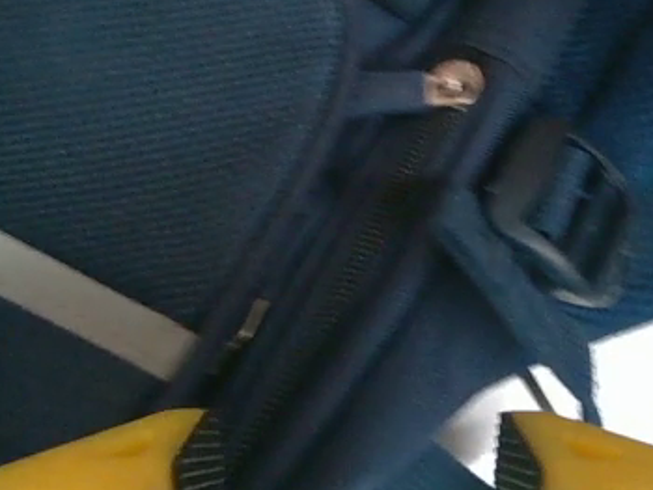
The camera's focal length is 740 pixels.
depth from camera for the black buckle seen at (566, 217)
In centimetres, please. around 16.3 cm
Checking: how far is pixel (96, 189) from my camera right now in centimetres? around 14.1 cm
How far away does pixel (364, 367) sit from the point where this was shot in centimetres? around 15.5 cm
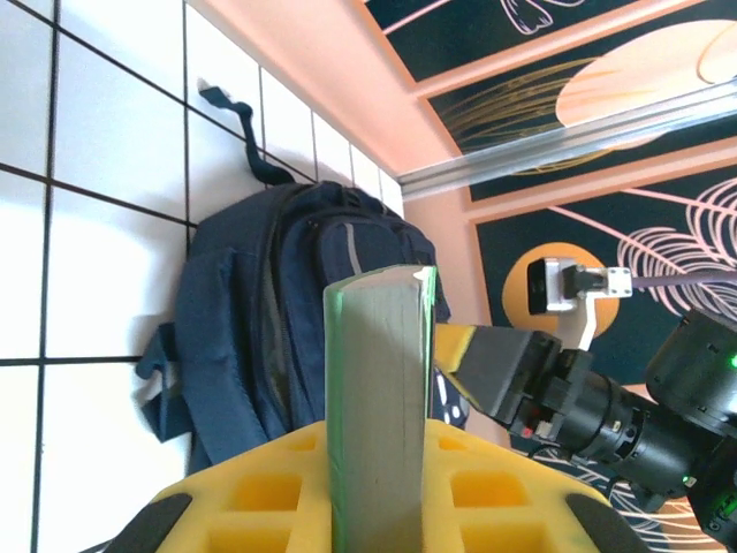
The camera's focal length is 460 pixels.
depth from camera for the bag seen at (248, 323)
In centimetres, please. around 28.7 cm
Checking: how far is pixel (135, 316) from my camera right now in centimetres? around 28.8 cm
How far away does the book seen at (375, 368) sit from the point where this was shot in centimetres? around 5.8 cm
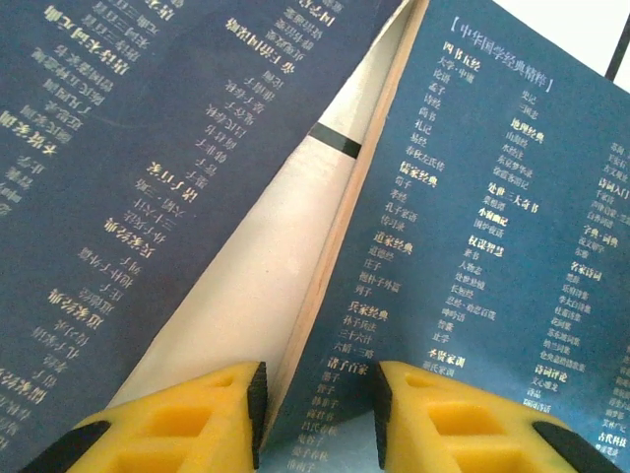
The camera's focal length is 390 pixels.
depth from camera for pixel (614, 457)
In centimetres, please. around 11.2 cm
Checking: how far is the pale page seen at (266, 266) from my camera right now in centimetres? around 9.3 cm
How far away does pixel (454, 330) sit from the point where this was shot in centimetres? around 9.8 cm
